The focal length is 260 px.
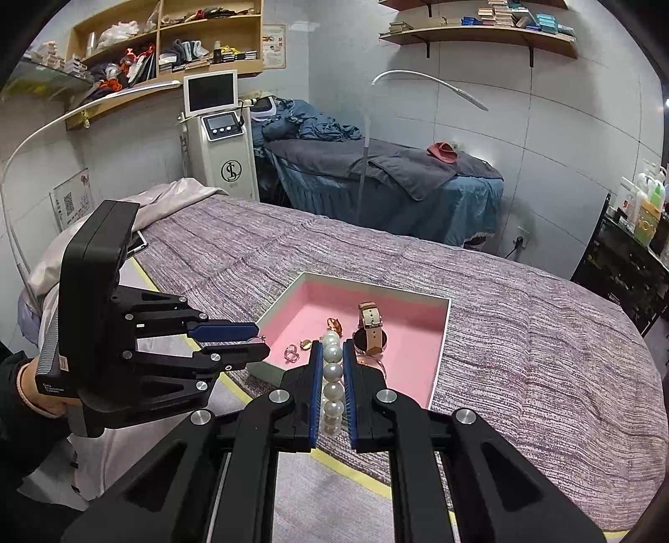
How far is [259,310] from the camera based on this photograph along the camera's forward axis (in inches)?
14.08

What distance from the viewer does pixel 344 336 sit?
0.311 m

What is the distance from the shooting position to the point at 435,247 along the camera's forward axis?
0.464m

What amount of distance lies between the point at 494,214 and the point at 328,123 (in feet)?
4.297

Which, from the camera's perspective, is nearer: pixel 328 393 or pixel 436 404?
pixel 328 393

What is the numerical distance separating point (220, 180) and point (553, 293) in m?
1.575

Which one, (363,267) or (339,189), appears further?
(339,189)

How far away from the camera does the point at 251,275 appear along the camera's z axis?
41.3 centimetres

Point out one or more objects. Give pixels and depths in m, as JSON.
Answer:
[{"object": "tall white floor-standing machine", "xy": [228, 154], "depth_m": 1.273}]

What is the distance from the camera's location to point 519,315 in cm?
28.6

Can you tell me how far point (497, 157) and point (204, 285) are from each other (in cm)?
139.8

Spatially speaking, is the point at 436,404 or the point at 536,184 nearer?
the point at 436,404

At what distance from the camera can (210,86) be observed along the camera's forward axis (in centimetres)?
109.5

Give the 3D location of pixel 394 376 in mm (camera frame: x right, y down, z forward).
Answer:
(64, 102, 256)

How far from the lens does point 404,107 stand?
138.9 centimetres

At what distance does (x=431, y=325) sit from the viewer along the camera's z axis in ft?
0.985

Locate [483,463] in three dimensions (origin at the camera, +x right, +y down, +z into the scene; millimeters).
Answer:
(36, 43, 42)

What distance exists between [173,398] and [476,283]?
402mm
